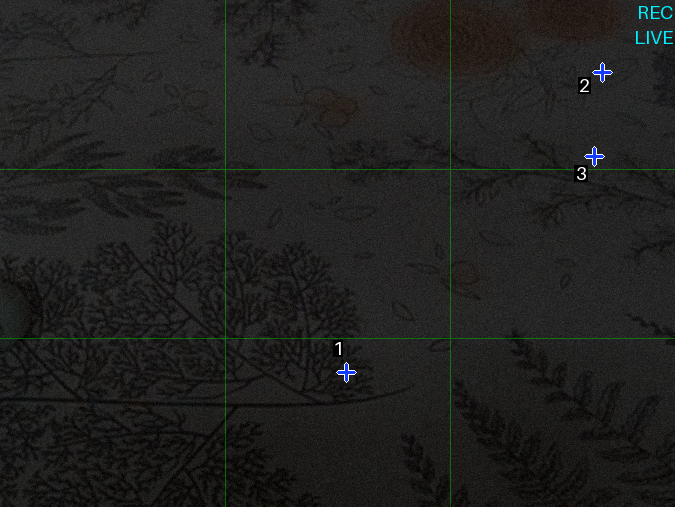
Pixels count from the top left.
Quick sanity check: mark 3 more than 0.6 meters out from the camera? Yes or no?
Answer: no
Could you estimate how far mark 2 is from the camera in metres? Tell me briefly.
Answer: That's 0.261 meters.
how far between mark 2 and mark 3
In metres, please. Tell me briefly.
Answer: Looks like 0.037 meters.
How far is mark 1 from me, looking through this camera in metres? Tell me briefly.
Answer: It's about 0.194 meters away.
